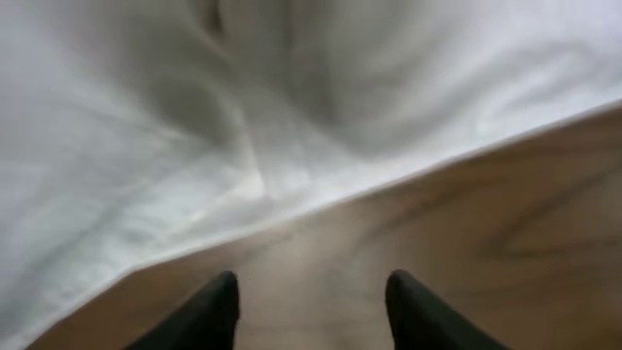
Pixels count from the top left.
* **d_depth(the spot at pixel 534,307, the white fabric at 243,116):** 7 cm
* **d_depth(the spot at pixel 603,276, the spot at pixel 181,139):** 7 cm
* **d_depth(the spot at pixel 502,164, the spot at pixel 70,88):** 4 cm
* **d_depth(the spot at pixel 163,261, the spot at pixel 206,101):** 3 cm
* **Euclidean the spot at pixel 206,101–the spot at pixel 70,88:** 5 cm
